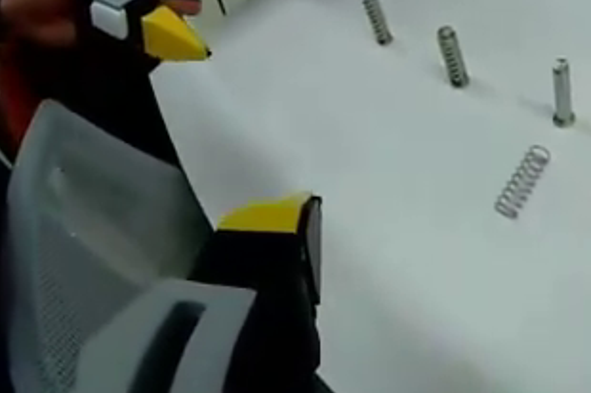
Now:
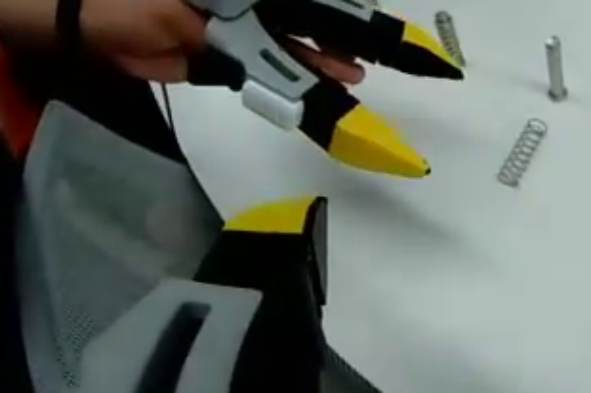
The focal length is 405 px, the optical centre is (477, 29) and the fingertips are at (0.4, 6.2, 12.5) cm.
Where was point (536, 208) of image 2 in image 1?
[537, 241]
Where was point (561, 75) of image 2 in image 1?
[568, 100]
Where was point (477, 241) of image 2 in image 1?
[476, 269]
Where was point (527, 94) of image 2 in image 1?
[530, 118]
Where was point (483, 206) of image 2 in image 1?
[482, 235]
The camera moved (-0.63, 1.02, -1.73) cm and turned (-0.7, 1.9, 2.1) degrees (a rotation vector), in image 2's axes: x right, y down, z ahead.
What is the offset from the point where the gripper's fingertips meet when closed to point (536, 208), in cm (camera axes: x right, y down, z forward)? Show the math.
In image 1: (537, 241)
Lens distortion: too large to triangulate
Depth by eye ~ 24.5 cm
Right of the camera ~ 3.9 cm
Down from the camera ~ 11.8 cm
From the fingertips = (right, down, depth) - fingertips = (3.9, 11.8, 24.5) - (0.4, 6.2, 12.5) = (3.5, 5.6, 12.0) cm
Between the fingers? no
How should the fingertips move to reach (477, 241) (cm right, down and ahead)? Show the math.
In image 1: (476, 269)
Lens distortion: too large to triangulate
Depth by eye ~ 23.4 cm
Right of the camera ~ 0.0 cm
Down from the camera ~ 13.6 cm
From the fingertips = (right, down, depth) - fingertips = (0.0, 13.6, 23.4) - (0.4, 6.2, 12.5) = (-0.4, 7.4, 10.9) cm
Between the fingers? no
